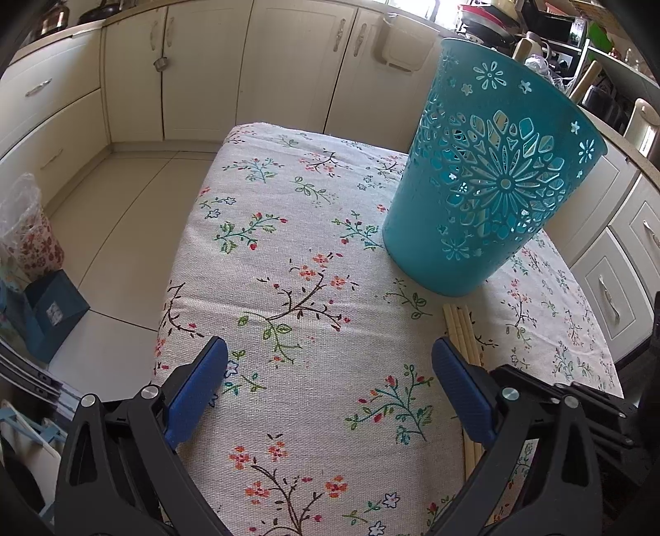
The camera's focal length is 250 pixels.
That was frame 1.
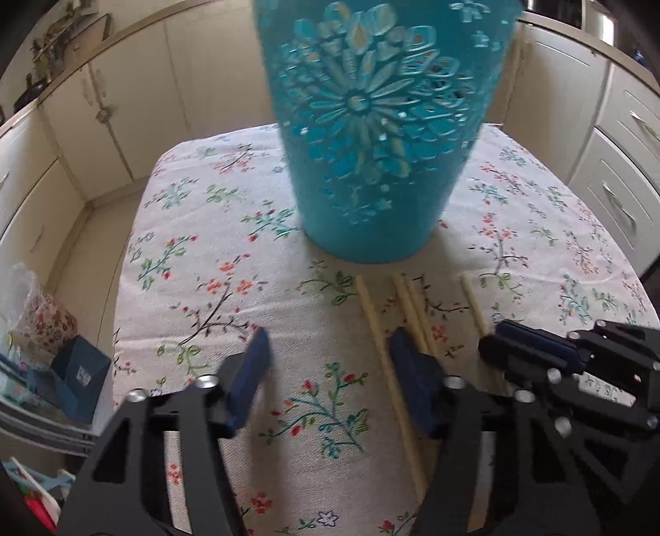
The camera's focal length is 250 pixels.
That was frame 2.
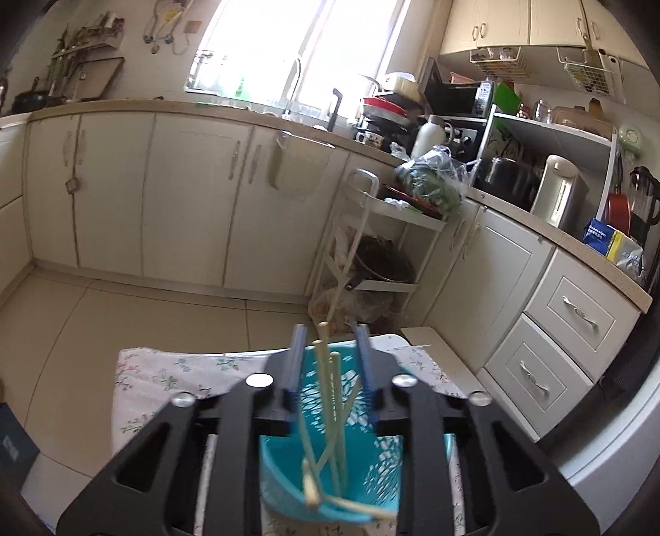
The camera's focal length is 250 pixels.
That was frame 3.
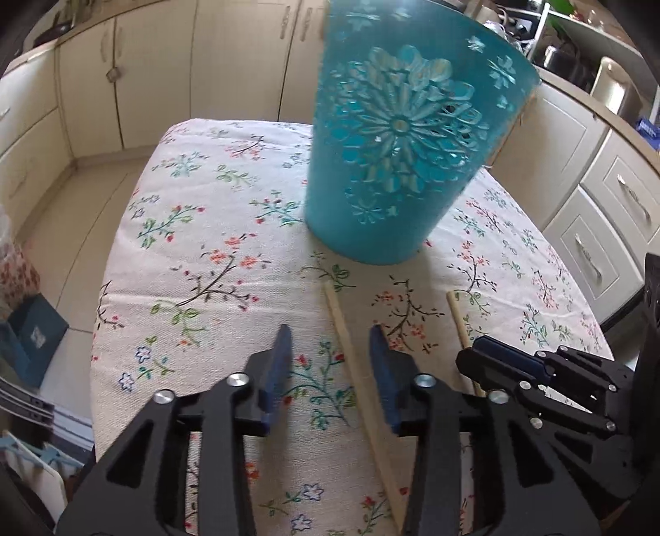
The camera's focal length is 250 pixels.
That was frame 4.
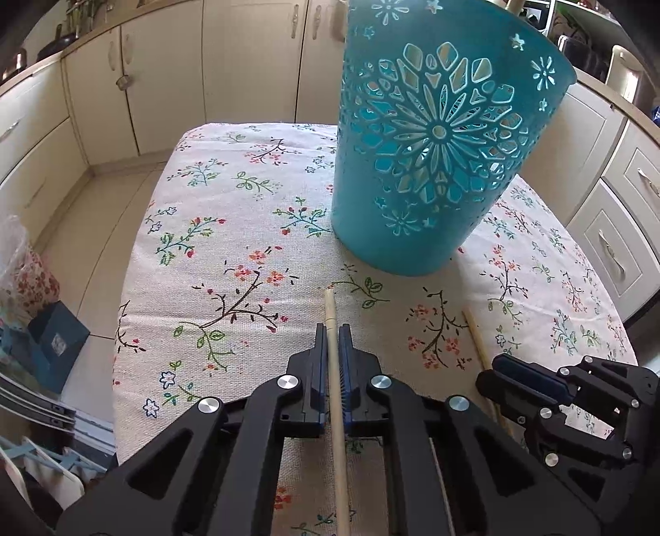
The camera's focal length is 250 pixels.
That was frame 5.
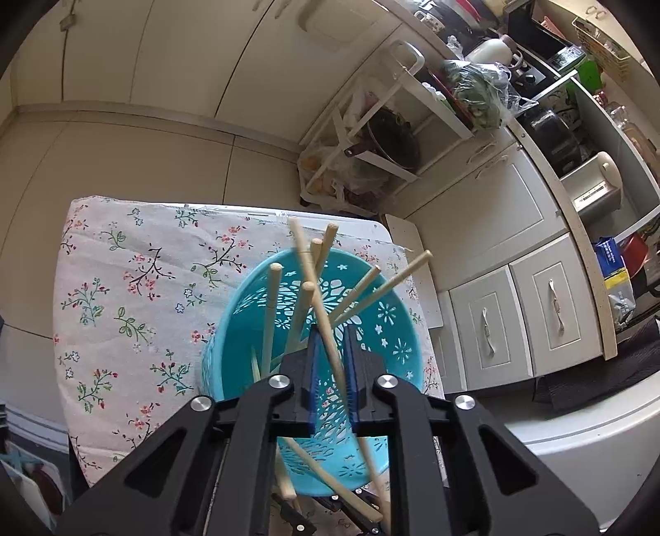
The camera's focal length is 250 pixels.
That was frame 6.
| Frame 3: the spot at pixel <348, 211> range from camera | 34.2 in |
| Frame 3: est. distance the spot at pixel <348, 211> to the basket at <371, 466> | 31.1 in |
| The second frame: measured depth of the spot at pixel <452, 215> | 7.1 in |
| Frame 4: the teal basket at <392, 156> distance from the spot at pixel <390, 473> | 6.0 in |
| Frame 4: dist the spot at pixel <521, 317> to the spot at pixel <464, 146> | 6.6 in |
